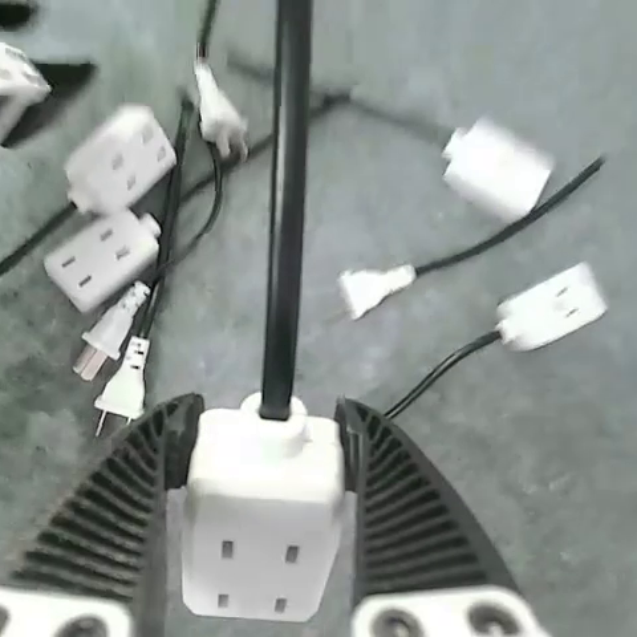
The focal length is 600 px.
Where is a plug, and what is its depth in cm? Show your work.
Pixel: (374, 288)
Edges: (344, 297), (415, 270)
Size in the image = sqrt((415 - 344)^2 + (297 - 270)^2) = 76 px
Actual size: about 4.4 cm
Distance = focal length * actual size / size in the image = 600 * 4.4 / 76 = 34.7 cm
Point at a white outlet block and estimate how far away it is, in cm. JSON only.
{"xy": [260, 511], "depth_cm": 11.2}
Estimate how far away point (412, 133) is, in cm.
34.3
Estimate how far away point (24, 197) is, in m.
0.31
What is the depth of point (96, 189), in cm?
28.0
